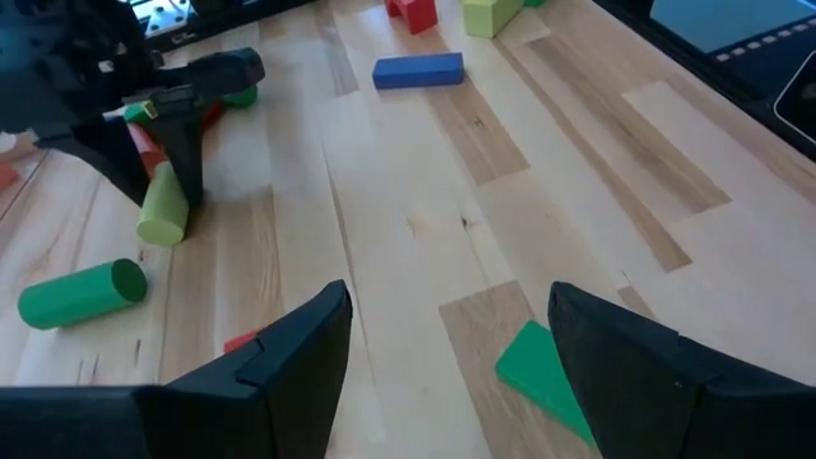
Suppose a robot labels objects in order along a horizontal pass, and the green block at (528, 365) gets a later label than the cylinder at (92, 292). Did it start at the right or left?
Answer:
left
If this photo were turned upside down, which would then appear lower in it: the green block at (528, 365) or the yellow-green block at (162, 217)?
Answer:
the yellow-green block
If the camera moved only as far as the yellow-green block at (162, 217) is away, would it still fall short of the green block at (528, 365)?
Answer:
no
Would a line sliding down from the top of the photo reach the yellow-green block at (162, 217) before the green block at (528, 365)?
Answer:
yes
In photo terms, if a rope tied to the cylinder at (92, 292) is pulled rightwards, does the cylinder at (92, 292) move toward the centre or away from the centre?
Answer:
toward the centre
